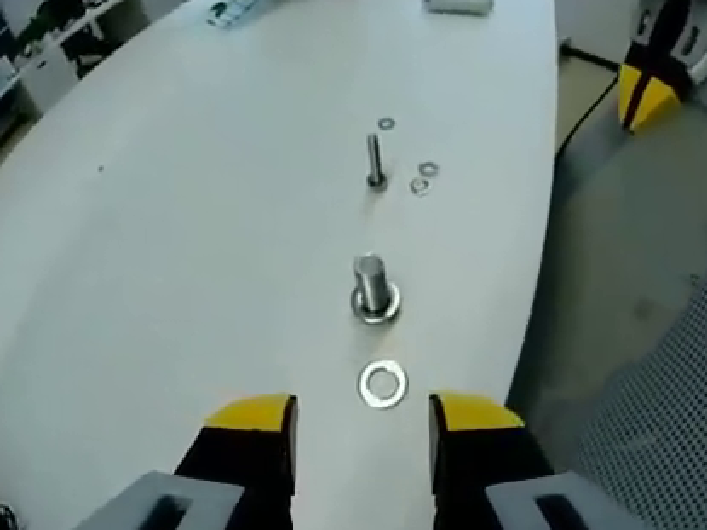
Of the loose washer and the thinner stud at [377, 155], which one is farther from the camera?
A) the loose washer
B) the thinner stud

B) the thinner stud

how wide the loose washer is?
A) 0.02 m
B) 0.04 m
C) 0.01 m

B) 0.04 m

how far apart the large threaded stud at [373, 285] and the white table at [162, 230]
A) 0.46 m
B) 0.82 m
C) 0.26 m
D) 1.46 m

C) 0.26 m

